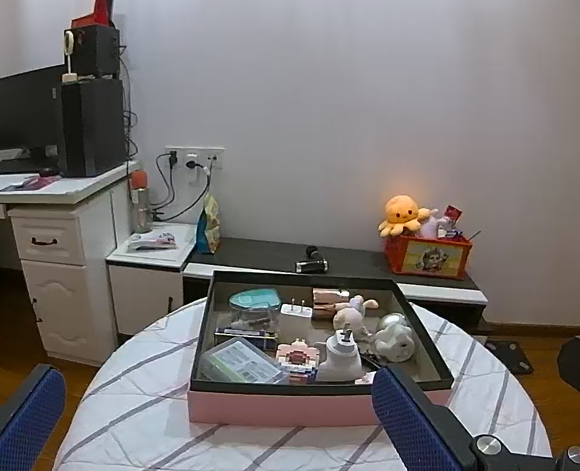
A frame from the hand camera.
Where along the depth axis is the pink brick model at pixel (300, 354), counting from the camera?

0.421 metres

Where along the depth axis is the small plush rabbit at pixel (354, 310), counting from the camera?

0.481 metres

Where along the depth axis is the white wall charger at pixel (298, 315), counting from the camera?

0.454 metres

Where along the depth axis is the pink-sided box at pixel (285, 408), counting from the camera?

0.335 metres

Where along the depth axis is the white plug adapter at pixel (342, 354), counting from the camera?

0.398 metres

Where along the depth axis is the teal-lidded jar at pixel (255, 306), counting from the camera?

0.478 metres

